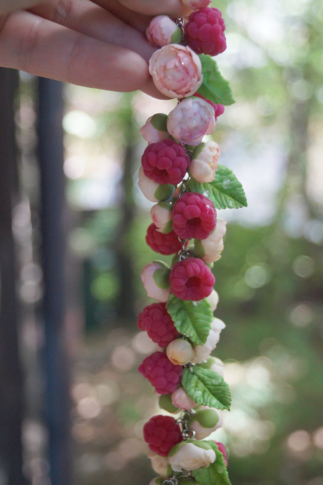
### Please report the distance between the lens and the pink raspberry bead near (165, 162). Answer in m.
0.140

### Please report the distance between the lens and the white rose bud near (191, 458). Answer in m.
0.149

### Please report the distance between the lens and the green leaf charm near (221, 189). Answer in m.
0.152

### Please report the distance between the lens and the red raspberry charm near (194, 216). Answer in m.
0.140

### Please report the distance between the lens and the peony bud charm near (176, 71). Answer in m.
0.136

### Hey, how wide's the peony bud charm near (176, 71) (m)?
0.014

